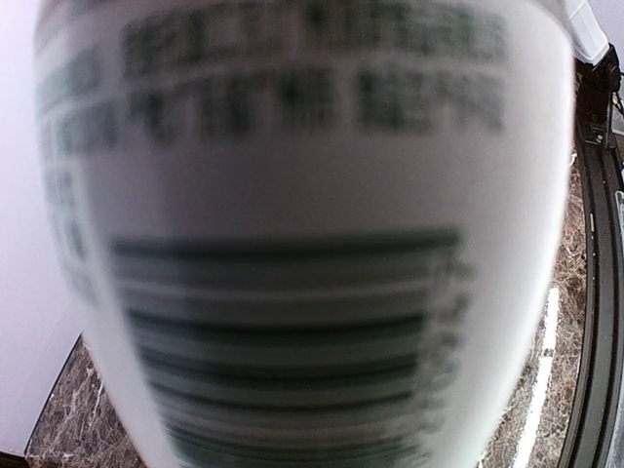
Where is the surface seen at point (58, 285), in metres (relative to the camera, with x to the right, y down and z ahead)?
(-0.432, 0.088, 0.476)

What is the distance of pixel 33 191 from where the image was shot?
0.41 m

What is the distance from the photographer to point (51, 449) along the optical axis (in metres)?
0.37

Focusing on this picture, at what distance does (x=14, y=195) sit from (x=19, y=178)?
28mm

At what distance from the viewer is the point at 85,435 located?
0.37 meters

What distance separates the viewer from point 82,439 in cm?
37.1

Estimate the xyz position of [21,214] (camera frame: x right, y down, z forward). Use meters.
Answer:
(-0.452, -0.032, 0.403)

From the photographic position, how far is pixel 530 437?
23.3 cm

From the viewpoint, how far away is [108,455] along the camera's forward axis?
1.137 feet

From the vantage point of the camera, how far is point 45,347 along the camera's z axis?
0.46m

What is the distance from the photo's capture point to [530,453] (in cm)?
22.3

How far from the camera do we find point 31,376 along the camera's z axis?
0.43m

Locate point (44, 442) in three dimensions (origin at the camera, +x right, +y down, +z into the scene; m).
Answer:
(-0.454, 0.361, 0.381)

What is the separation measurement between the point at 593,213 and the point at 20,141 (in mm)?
845
